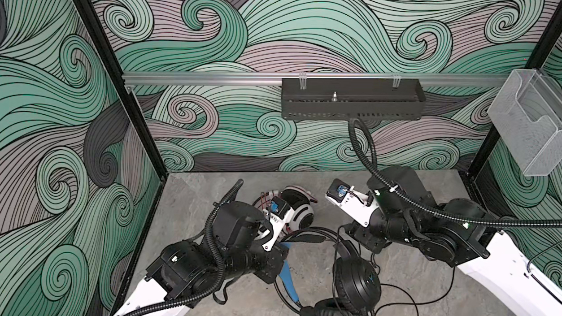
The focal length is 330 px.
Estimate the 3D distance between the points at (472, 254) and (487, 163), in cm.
95.0
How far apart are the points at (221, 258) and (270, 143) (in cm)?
77.1
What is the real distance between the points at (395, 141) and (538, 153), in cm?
47.0
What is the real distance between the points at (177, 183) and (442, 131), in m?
0.988
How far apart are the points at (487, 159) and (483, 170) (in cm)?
4.7
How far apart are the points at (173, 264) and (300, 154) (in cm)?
83.9
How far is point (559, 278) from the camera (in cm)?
87.0
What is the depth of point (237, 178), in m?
1.242
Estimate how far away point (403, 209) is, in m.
0.470
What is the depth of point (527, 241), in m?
0.999
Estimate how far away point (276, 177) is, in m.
1.243
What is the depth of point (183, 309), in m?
0.441
